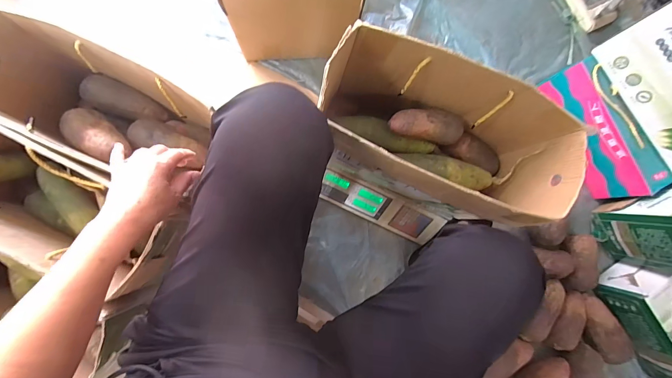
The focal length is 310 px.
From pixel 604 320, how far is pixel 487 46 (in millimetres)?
736

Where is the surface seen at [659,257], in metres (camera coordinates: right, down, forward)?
(0.691, 0.146, 0.664)

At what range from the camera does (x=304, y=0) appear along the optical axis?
1.790ft

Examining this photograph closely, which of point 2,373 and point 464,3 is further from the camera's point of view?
point 464,3

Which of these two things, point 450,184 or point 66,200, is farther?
point 66,200

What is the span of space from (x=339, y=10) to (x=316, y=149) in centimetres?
36.5

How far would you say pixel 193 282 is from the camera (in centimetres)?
33.2

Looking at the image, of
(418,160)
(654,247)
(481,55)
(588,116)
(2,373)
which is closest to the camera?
(2,373)

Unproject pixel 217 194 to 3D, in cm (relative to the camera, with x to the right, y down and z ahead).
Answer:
(-12.0, 0.5, 31.4)

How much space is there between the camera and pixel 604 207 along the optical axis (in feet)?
2.609

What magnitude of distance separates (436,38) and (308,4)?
1.371 feet

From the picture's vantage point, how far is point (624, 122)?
2.267 ft

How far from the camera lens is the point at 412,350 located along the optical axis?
35.9 centimetres

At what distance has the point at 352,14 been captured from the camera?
58.8 centimetres

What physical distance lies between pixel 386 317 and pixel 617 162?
2.391 feet

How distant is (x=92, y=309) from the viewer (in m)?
0.321

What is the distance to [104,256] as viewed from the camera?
0.316 m

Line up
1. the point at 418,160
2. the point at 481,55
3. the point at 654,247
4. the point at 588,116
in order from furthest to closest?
the point at 481,55 → the point at 588,116 → the point at 654,247 → the point at 418,160

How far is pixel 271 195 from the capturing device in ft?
1.108

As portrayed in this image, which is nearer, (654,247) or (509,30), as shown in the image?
(654,247)

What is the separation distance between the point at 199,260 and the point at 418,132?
0.392m

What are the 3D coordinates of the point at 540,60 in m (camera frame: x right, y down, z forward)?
(0.560, -0.352, 0.851)

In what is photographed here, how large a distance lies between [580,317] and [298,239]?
2.491ft
